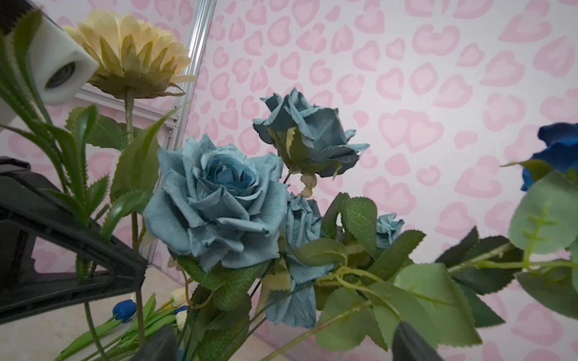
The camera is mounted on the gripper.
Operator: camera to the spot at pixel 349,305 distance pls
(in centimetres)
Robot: 19.2 centimetres.
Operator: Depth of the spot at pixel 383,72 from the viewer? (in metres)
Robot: 0.600 metres.
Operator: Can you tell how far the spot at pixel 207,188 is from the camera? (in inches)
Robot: 6.3 inches.
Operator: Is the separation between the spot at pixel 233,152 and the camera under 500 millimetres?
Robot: Yes.
